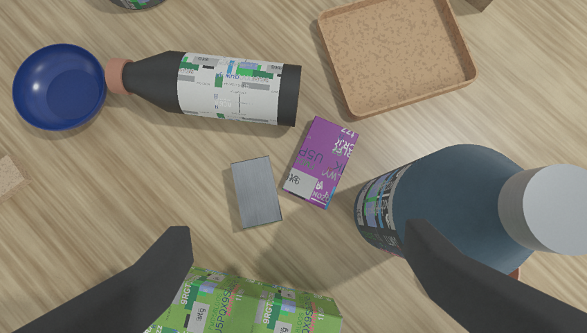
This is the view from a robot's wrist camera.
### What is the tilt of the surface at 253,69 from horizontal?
22°

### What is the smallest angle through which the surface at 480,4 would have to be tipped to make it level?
90°

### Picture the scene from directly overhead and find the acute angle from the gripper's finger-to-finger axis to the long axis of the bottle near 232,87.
8°

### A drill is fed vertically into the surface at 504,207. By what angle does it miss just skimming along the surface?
0°

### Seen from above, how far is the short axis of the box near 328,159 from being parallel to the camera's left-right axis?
21°

